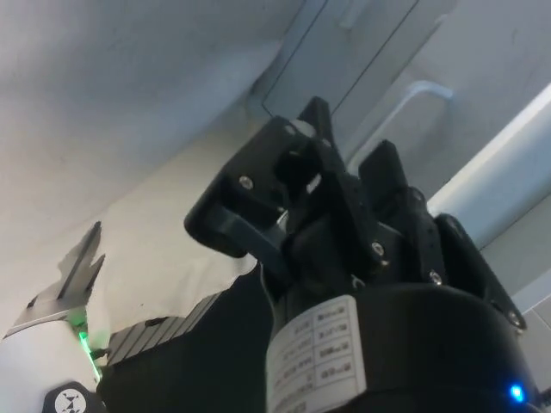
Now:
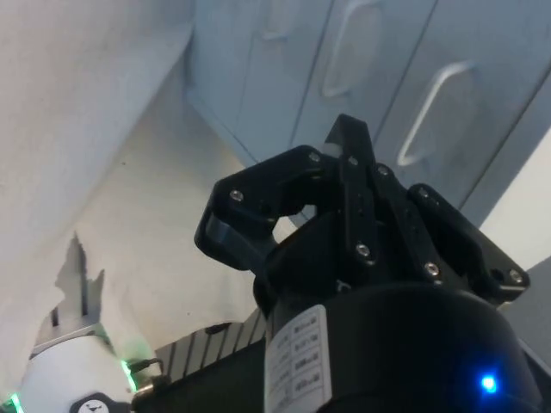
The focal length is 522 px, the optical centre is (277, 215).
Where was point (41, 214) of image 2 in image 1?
[85, 194]
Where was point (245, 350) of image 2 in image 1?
[167, 344]
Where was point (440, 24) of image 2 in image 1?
out of view
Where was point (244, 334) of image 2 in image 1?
[171, 329]
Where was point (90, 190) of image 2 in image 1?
[141, 178]
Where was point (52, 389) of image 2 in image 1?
[26, 374]
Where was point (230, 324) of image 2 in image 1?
[166, 319]
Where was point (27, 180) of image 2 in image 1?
[89, 158]
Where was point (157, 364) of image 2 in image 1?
[107, 353]
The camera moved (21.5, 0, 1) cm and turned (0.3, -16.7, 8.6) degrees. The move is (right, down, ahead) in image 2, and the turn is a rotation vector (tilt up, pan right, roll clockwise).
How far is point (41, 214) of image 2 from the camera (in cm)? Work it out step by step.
Same point in image 1: (85, 194)
Lens distortion: small
Without the rotation = (85, 194) rotated by (-0.3, 16.7, -8.6) degrees = (244, 214)
Disparity in x = 244 - 41 = 203 px
Pixels from centre = 244 - 277 = -33 px
Depth = (focal length * move right - pixels from centre * move ahead) / disparity = (522 * 21.5 - (-33) * 1) / 203 = (11223 - (-33)) / 203 = 11256 / 203 = 55.4 cm
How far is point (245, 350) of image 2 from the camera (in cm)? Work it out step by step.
Same point in image 1: (167, 344)
Lens distortion: small
Without the rotation = (167, 344) rotated by (-0.3, 16.7, -8.6) degrees = (341, 349)
Disparity in x = 341 - 245 = 96 px
Pixels from centre = 341 - 277 = 64 px
Depth = (focal length * move right - pixels from centre * move ahead) / disparity = (522 * 21.5 - 64 * 1) / 96 = (11223 - 64) / 96 = 11159 / 96 = 116.2 cm
